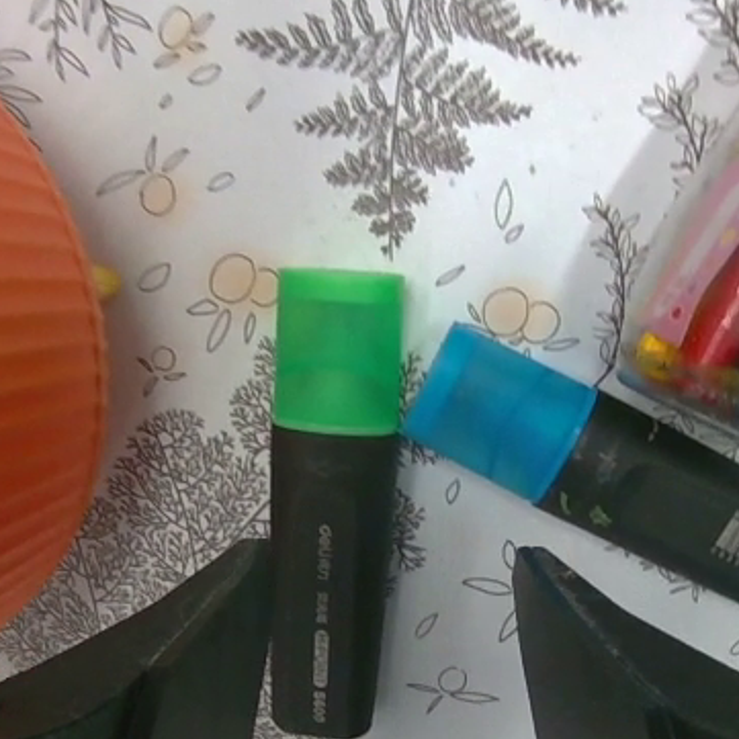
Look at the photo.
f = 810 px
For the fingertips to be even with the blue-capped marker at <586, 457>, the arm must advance 21mm.
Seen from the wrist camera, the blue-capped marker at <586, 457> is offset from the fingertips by 38mm to the right.
